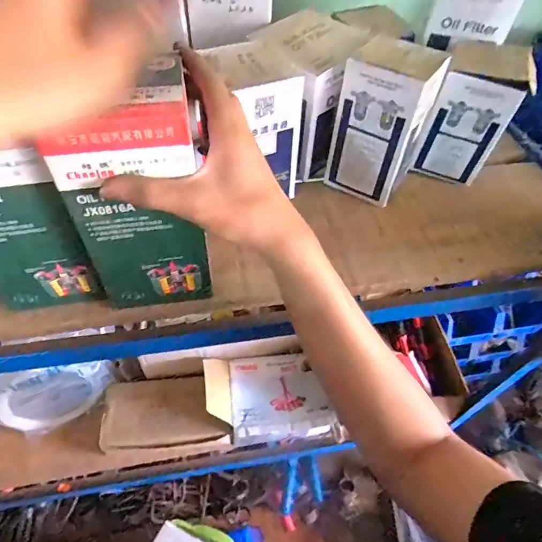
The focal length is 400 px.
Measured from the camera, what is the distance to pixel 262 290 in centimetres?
41.4

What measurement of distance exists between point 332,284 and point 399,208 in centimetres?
21.5

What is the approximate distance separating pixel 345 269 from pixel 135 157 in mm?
248

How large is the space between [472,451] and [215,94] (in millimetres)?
362

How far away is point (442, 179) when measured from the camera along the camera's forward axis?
541mm

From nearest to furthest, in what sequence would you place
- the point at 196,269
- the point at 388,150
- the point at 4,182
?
the point at 4,182, the point at 196,269, the point at 388,150

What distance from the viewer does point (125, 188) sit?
28.4 centimetres

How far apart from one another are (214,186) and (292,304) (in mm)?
118

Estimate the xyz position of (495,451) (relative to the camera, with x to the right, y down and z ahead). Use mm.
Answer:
(739, 595, 1328)

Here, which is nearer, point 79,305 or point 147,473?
point 79,305

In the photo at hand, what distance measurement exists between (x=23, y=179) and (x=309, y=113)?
0.984 ft

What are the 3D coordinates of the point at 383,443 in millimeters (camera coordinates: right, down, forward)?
(101, 155, 362)

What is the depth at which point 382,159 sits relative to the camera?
1.516 feet

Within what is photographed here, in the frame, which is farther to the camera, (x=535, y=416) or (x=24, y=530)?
(x=535, y=416)

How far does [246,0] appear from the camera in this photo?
18.44 inches

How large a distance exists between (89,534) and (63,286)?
1214mm

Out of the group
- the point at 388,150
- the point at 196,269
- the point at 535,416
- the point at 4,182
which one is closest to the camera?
the point at 4,182

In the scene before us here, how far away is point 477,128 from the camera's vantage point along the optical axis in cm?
48.4

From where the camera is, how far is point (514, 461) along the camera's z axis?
130.7 centimetres

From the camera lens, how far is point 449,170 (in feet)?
1.75

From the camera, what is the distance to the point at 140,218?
1.054 ft

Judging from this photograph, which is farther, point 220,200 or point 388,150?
point 388,150

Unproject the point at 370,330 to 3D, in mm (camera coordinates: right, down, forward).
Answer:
(88, 52, 358)
